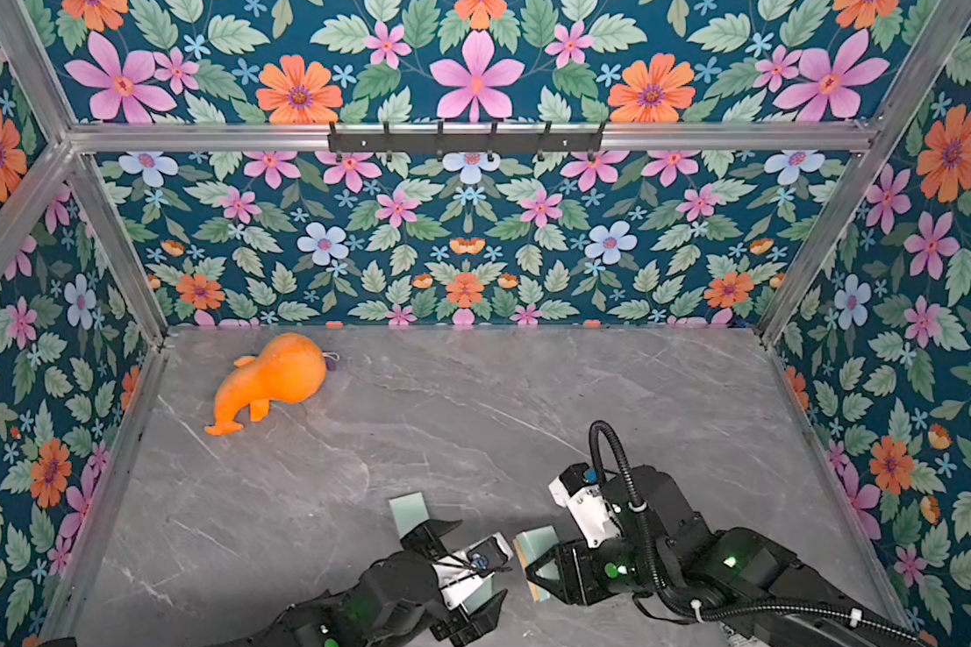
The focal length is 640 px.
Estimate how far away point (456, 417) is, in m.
1.107
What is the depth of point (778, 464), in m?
1.041
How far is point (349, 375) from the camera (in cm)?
116.2
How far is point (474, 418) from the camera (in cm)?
110.2
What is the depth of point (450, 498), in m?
1.005
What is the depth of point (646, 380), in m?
1.154
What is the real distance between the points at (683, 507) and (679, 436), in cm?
50.8
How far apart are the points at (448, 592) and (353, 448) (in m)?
0.418
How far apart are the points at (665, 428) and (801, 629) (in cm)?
60.3
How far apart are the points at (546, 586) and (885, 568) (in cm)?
61.2
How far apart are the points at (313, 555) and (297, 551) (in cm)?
2.5
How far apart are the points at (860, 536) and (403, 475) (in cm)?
72.8
